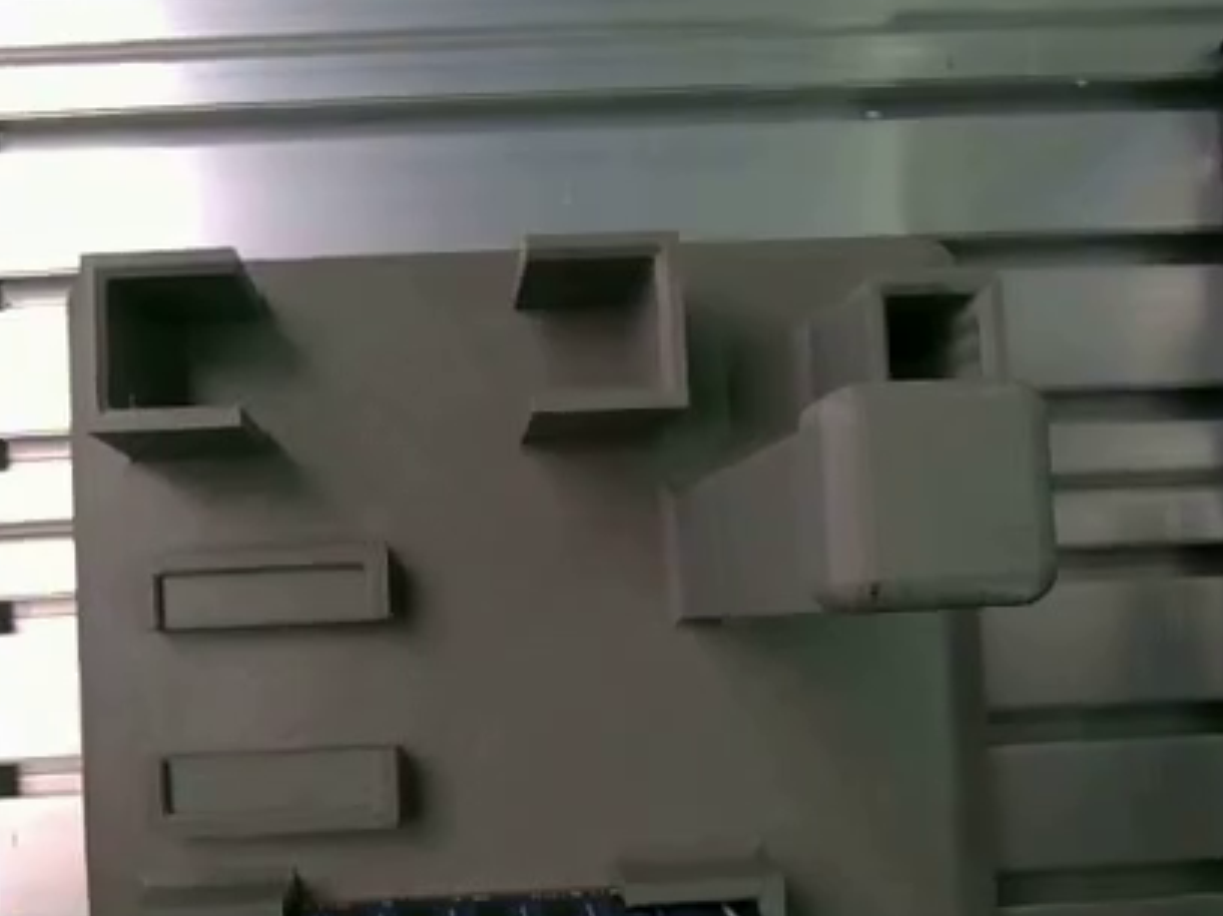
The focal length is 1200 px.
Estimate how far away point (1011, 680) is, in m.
0.295
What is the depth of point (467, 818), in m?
0.284
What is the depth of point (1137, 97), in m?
0.301
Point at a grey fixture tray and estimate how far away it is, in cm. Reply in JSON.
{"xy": [548, 566], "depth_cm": 28.6}
